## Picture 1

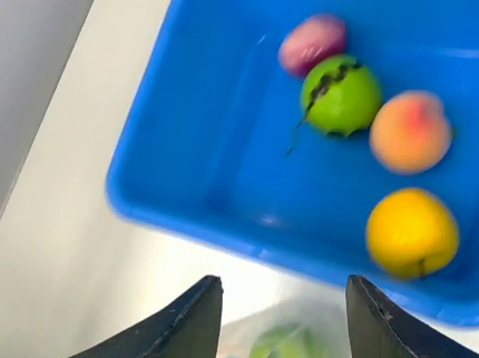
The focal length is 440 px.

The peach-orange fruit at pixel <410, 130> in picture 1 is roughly 7.3 cm across.
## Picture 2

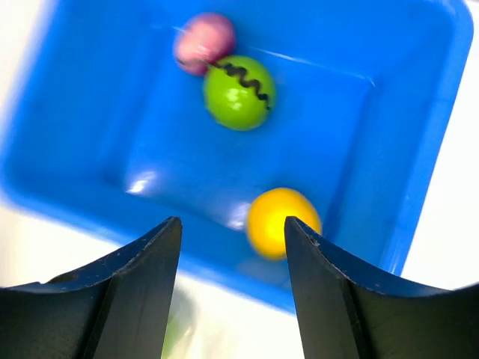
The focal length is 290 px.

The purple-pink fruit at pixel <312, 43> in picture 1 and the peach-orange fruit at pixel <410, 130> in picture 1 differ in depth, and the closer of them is the peach-orange fruit.
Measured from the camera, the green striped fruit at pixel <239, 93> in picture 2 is 30.4 cm away.
